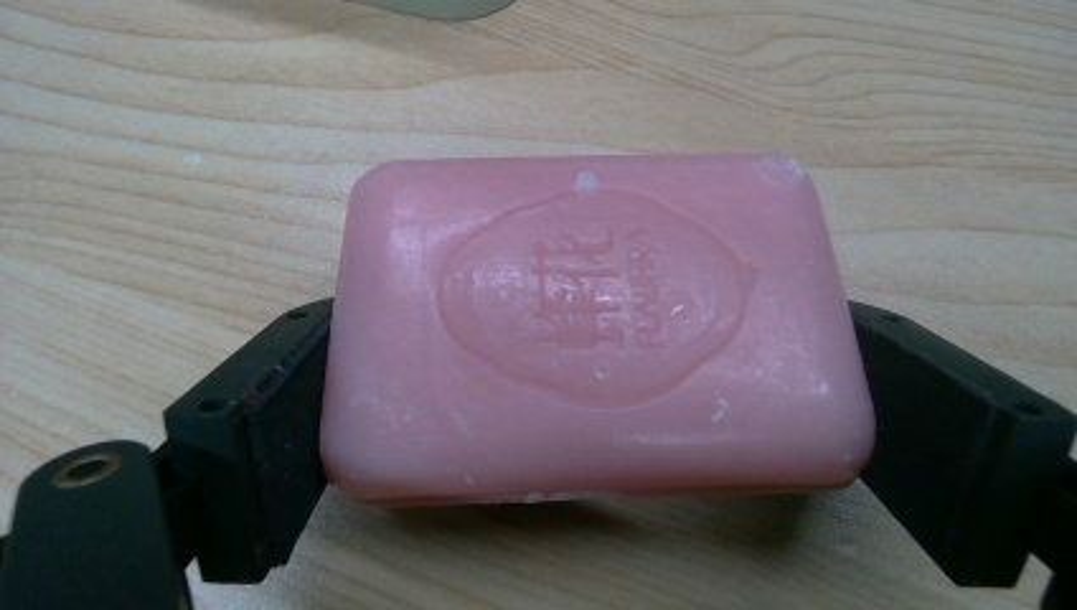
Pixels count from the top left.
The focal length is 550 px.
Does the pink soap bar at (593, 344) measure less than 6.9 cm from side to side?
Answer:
Yep.
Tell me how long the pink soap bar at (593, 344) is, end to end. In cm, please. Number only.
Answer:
7.0
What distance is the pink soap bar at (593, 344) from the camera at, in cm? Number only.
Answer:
7.0
